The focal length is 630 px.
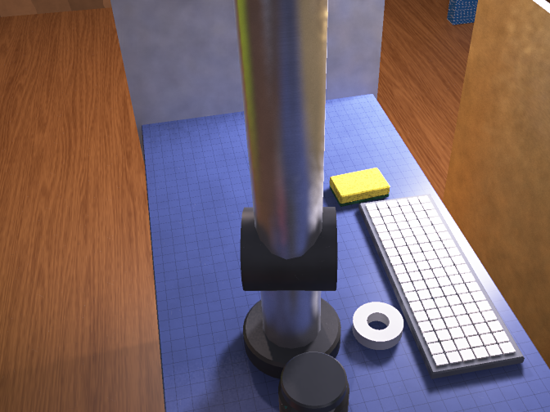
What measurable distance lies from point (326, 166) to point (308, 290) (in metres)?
0.476

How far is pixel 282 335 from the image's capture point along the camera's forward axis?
2.722 feet

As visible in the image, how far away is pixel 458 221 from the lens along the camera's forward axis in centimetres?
161.2

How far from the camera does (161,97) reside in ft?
4.298

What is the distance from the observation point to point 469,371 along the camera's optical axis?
2.763 feet

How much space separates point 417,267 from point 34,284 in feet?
4.646

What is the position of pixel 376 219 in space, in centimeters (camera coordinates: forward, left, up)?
(106.1, -17.0, -2.3)

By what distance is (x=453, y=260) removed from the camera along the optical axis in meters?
0.982

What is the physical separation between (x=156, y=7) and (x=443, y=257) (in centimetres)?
69.2

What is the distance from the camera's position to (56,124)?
2.705 m

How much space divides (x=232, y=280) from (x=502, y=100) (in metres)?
0.703

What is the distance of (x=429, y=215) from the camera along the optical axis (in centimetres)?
106.5

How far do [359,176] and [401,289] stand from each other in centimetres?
26.7

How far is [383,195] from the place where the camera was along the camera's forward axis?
1.126 metres

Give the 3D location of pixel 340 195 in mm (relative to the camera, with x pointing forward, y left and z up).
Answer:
(1103, -113, 18)

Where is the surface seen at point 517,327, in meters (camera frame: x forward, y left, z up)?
(0.900, -0.346, -0.173)

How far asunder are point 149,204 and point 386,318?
18.85 inches

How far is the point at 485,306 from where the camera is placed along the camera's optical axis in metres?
0.909
